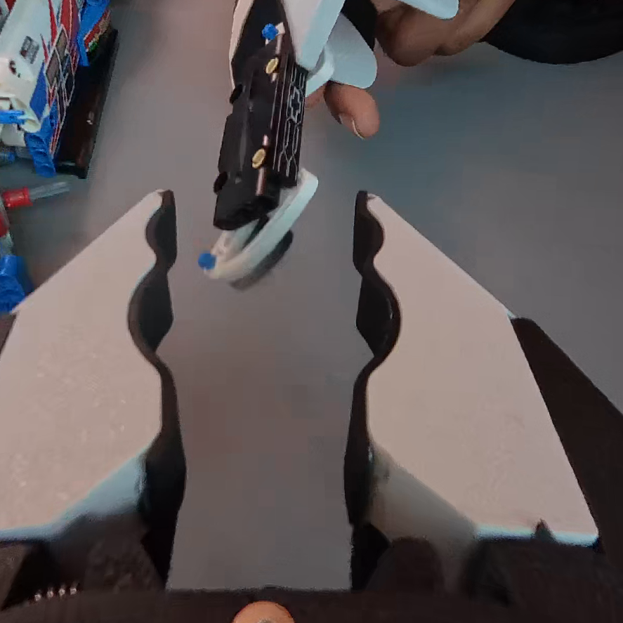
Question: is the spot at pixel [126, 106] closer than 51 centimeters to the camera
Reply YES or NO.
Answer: YES

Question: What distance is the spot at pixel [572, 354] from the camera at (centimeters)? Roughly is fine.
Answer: The depth is 21 centimeters.

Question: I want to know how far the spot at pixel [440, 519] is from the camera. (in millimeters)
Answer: I'd estimate 70 millimeters.

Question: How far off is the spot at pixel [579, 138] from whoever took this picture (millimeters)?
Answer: Approximately 272 millimeters.

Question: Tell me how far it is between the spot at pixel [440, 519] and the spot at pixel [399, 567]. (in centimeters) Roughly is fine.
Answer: That's roughly 1 centimeter.

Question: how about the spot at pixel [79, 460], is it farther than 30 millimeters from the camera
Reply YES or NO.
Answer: YES

